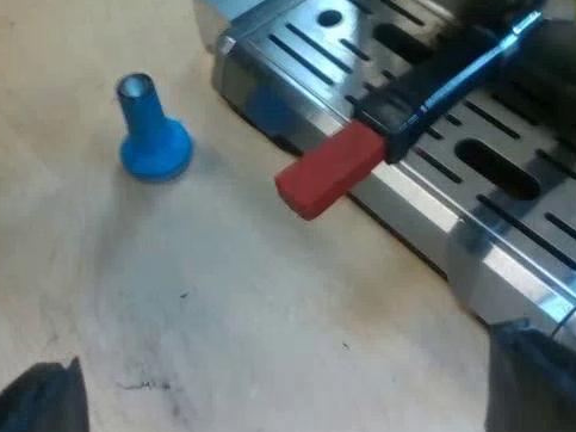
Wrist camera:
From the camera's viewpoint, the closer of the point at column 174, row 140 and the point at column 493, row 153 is the point at column 493, row 153.
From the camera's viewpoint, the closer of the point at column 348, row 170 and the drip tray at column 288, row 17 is the point at column 348, row 170.
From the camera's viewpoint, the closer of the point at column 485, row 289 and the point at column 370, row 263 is the point at column 485, row 289.
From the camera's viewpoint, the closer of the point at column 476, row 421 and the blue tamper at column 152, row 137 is the point at column 476, row 421.
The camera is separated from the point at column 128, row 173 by 512mm.
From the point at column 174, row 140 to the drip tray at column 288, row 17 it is 116mm.
